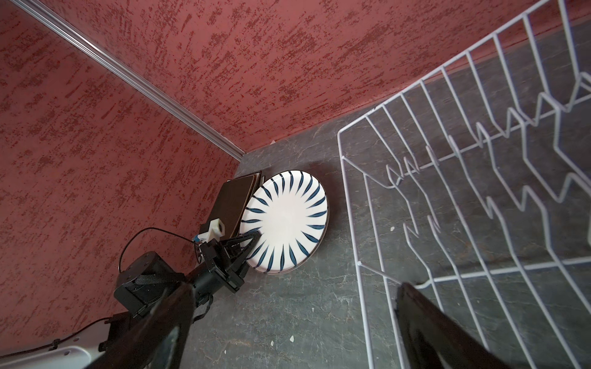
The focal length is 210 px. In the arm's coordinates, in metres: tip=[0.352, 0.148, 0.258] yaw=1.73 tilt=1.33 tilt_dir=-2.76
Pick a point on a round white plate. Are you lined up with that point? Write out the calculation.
Round white plate: pixel (288, 220)
Where the gripper would land, going straight down: (442, 353)
Offset right in the picture ≈ -0.177 m
Offset up in the picture ≈ 0.214 m
Picture right, in the arm's axes = (cos(yaw), sin(yaw)) = (cos(1.73), sin(1.73)) = (-0.159, 0.987)
Picture up, in the arm's axes = (-sin(yaw), cos(yaw)) = (-0.987, -0.159)
Move = offset right · picture right + offset up · picture up = -0.177 · (-0.159, 0.987) + 0.214 · (-0.987, -0.159) = (-0.183, -0.209) m
Goal = tip + move = (0.352, 0.148) + (-0.183, -0.209) = (0.169, -0.061) m
Distance to move = √((-0.183)² + (-0.209)²) = 0.278 m
Lined up (within 0.02 m)? 0.278 ≥ 0.02, so no
